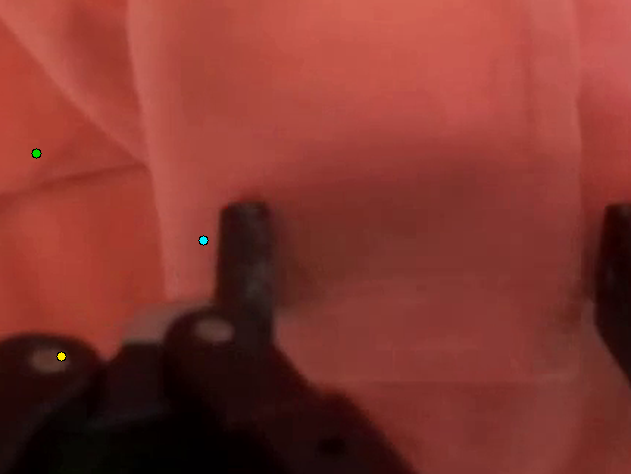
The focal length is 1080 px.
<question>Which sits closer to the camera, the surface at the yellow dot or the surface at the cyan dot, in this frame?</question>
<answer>Looking at the surface at the yellow dot and the surface at the cyan dot, the camera sits closer to the surface at the yellow dot.</answer>
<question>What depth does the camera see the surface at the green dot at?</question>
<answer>The distance between the camera and the surface at the green dot comes out to 19.2 cm.</answer>
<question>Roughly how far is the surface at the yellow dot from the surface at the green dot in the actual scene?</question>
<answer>The surface at the yellow dot and the surface at the green dot are 8.4 cm apart.</answer>
